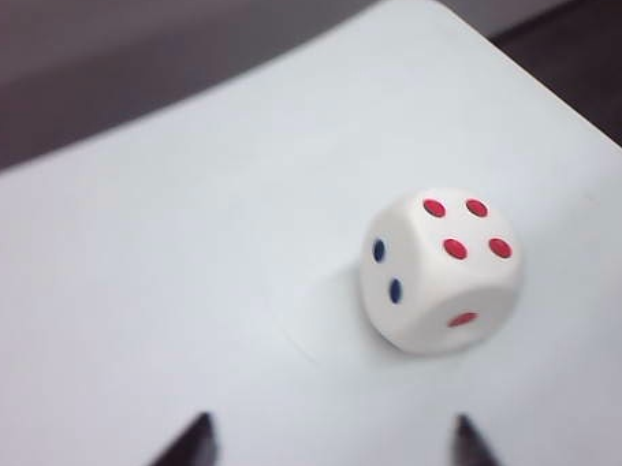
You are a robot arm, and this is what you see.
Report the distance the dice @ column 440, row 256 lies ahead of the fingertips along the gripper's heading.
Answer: 22.4 cm
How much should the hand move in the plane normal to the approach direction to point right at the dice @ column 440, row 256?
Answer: Right by 3.4 cm; down by 12.4 cm
